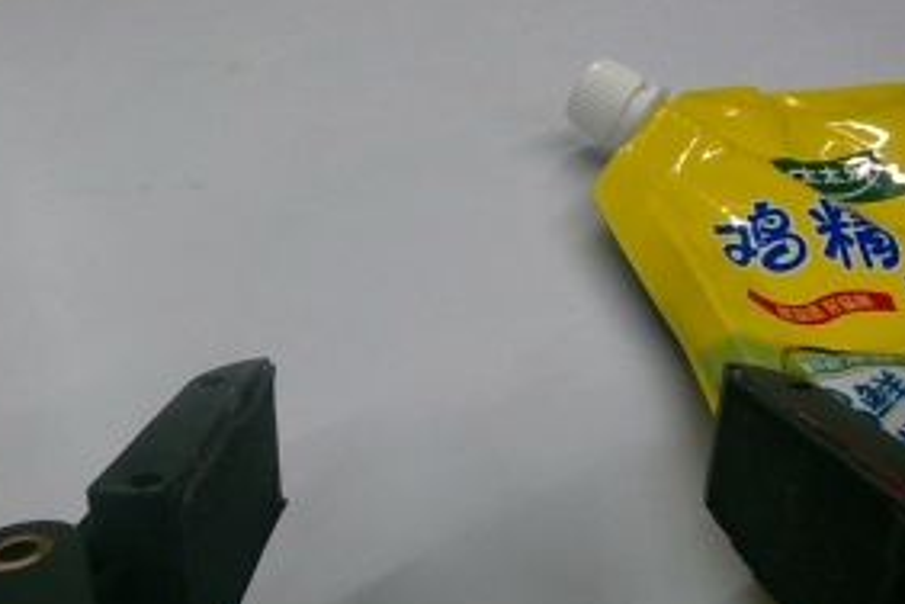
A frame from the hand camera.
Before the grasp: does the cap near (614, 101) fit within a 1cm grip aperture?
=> no
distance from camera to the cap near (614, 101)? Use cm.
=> 18.6
